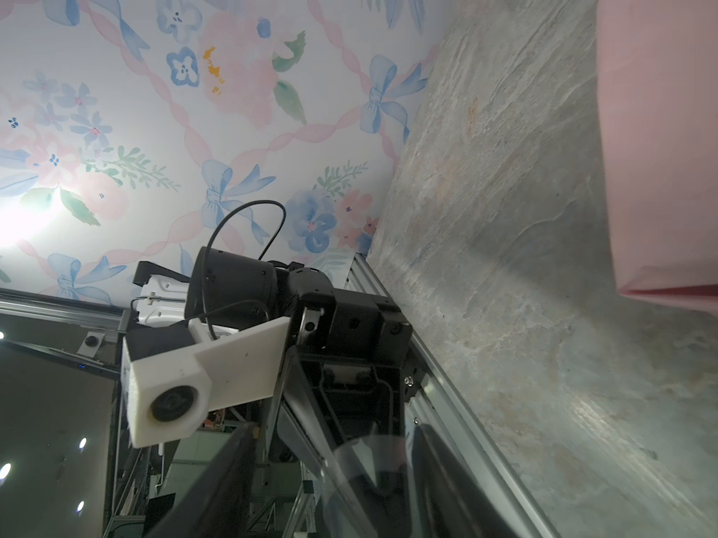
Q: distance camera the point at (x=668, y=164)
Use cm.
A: Close to 17.0 centimetres.
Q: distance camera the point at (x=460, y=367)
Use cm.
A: Close to 38.2 centimetres.
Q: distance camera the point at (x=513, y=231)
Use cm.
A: Close to 35.1 centimetres.
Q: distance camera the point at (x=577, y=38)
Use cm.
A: Close to 32.8 centimetres.
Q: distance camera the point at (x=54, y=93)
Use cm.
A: Close to 49.2 centimetres.
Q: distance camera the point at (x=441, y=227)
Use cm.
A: Close to 47.4 centimetres.
